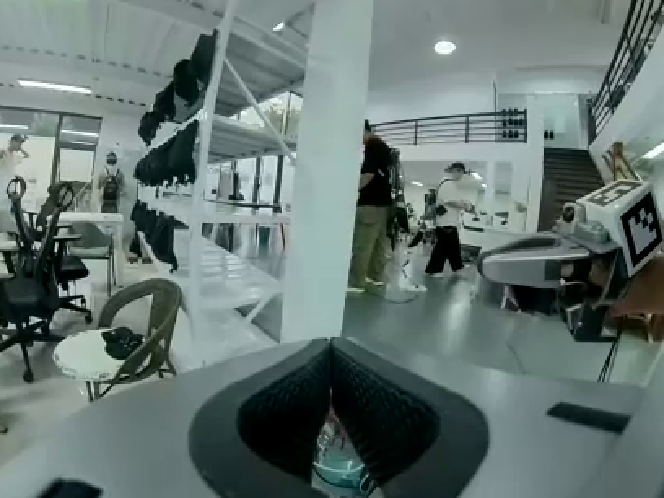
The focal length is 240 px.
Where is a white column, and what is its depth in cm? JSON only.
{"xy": [342, 25], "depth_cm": 105.0}
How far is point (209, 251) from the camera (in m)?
1.925
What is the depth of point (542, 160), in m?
2.065
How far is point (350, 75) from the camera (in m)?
1.127
